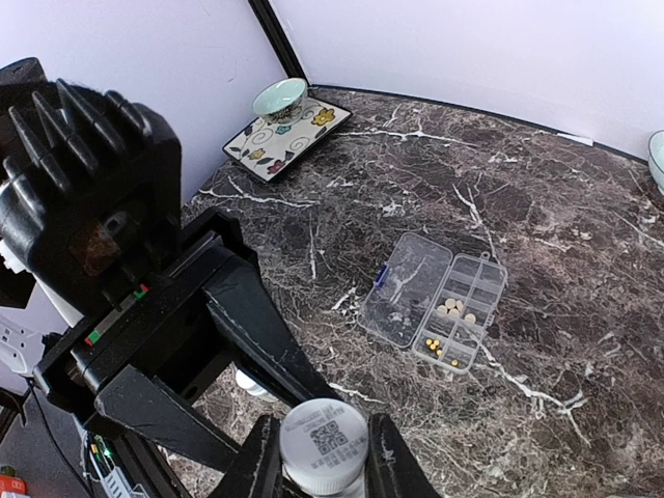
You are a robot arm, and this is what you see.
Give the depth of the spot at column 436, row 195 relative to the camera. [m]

About 0.468m

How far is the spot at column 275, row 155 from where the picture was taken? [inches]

About 25.1in

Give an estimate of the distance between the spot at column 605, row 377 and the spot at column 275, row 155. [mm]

About 608mm

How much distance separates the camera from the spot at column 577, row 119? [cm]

About 43.1cm

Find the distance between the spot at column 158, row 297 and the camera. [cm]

About 11.3cm

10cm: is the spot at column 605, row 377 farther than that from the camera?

Yes

